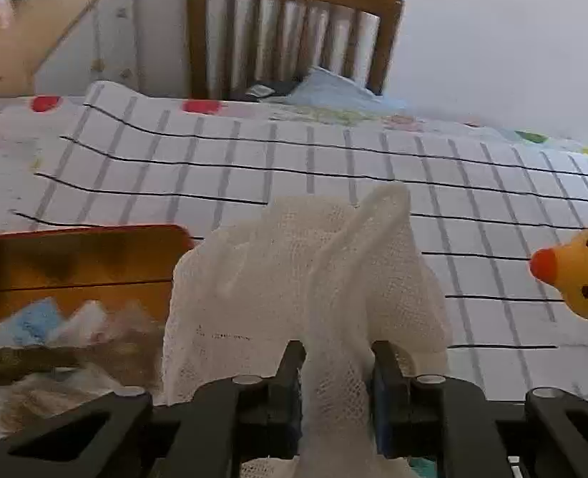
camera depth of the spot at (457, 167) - 521 millimetres
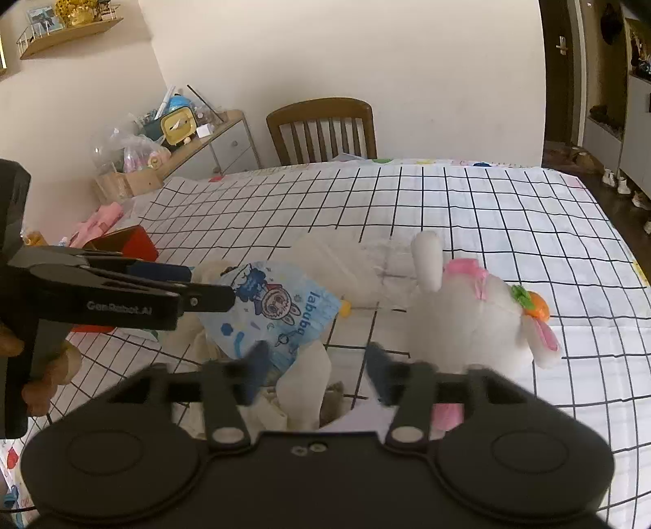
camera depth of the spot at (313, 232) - 411 millimetres
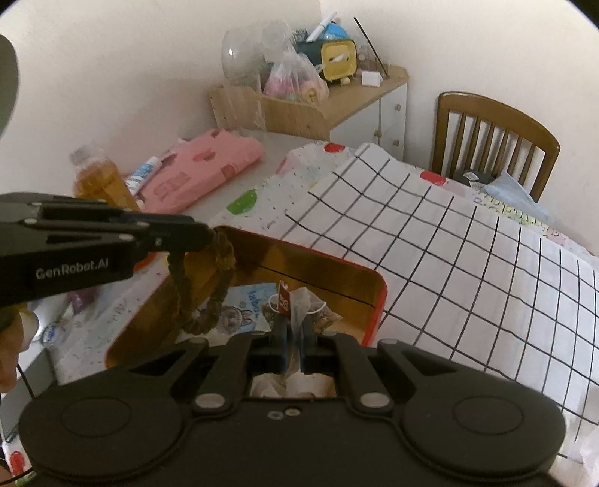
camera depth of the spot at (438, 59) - 677 millimetres
